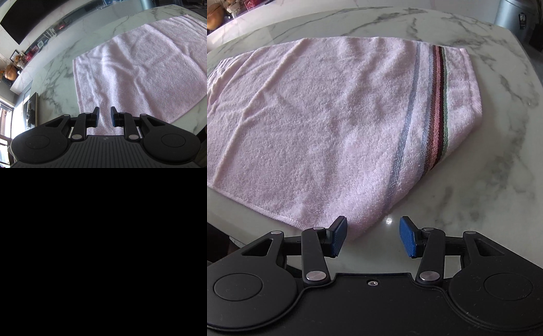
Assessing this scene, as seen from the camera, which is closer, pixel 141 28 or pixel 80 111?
pixel 80 111

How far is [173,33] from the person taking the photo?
23.0 cm

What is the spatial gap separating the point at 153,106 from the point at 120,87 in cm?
9.0

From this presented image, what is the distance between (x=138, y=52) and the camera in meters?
0.262

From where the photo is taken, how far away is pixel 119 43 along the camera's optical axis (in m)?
0.320

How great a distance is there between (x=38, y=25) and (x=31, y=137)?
1.759m

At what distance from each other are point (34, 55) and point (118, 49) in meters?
1.631

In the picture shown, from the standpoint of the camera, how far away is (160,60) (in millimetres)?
218

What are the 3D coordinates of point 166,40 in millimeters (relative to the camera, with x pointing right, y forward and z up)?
(190, 231, 142)

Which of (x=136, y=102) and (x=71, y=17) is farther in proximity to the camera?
(x=71, y=17)

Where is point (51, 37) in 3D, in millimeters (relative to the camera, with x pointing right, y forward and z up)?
(-860, 1237, 774)

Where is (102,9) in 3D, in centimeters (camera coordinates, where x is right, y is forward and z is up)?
(-3.8, 106.3, 109.2)

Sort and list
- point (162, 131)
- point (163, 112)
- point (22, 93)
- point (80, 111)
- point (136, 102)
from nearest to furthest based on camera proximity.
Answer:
point (162, 131) < point (163, 112) < point (136, 102) < point (80, 111) < point (22, 93)

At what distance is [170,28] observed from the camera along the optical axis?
25.1 centimetres

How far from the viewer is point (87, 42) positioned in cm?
41.5

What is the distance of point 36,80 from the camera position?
46.6 cm

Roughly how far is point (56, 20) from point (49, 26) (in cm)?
15.4

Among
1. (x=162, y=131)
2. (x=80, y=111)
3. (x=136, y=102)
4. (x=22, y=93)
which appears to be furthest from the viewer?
(x=22, y=93)

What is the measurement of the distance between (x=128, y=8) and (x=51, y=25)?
4.131ft

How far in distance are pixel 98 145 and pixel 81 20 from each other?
1475mm

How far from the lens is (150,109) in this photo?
17.7cm

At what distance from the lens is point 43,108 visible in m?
0.311

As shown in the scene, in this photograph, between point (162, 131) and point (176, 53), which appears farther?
point (176, 53)
